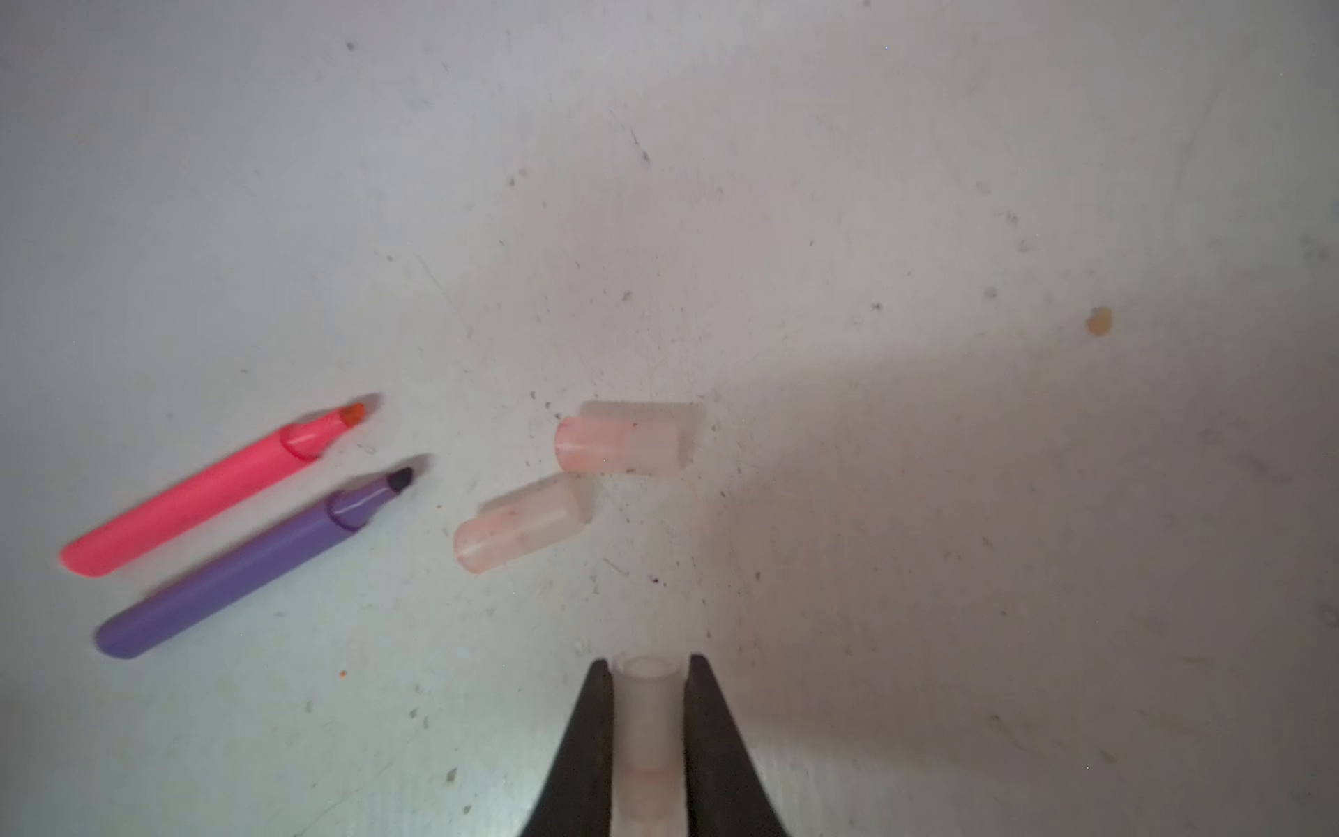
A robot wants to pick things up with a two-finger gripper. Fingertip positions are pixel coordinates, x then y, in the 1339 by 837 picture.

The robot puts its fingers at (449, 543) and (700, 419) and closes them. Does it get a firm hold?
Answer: Yes

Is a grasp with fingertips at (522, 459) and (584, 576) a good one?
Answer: Yes

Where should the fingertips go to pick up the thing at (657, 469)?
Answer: [[449, 531], [706, 436]]

